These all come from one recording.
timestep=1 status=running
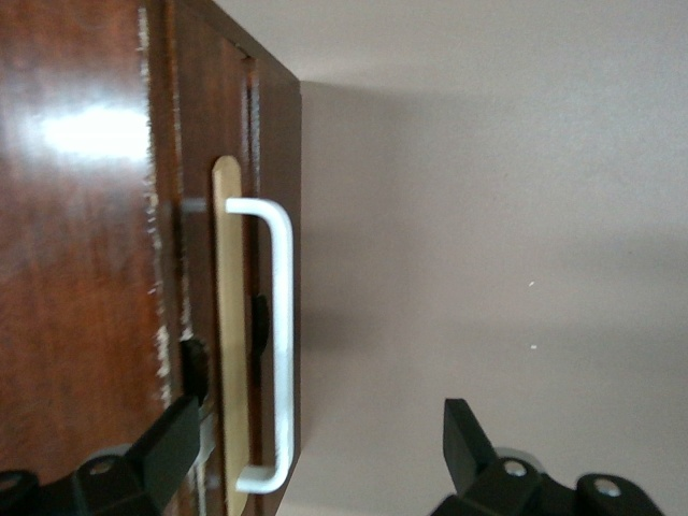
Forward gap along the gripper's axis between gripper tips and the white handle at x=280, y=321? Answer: 54 millimeters
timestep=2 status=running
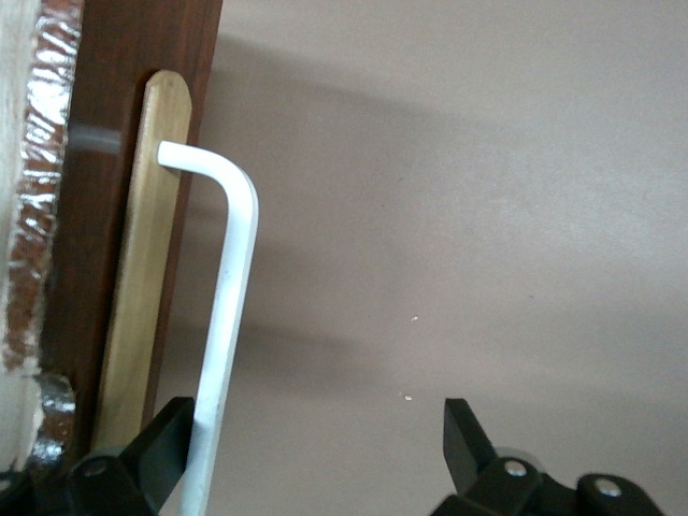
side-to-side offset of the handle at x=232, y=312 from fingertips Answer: 25 millimeters left
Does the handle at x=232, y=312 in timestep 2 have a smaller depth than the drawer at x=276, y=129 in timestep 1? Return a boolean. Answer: true
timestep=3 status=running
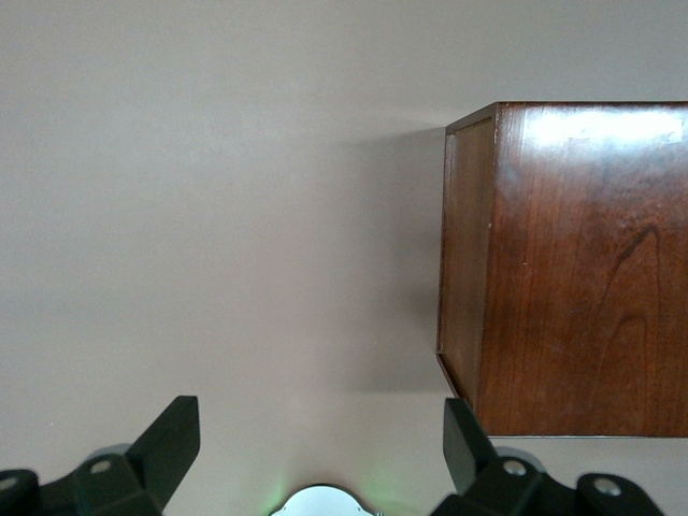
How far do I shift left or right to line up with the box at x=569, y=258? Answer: 226 millimeters right
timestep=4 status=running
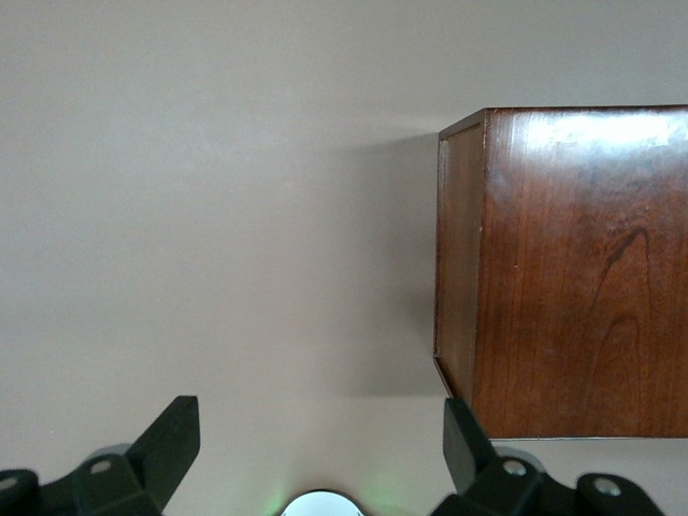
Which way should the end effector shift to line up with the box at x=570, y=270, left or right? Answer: right
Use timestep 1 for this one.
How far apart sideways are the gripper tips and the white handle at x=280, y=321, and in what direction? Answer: 24 millimeters left
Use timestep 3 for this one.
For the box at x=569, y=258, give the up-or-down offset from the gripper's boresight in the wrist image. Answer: 45 millimeters up
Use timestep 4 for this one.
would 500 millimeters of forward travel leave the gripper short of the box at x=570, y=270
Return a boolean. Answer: false
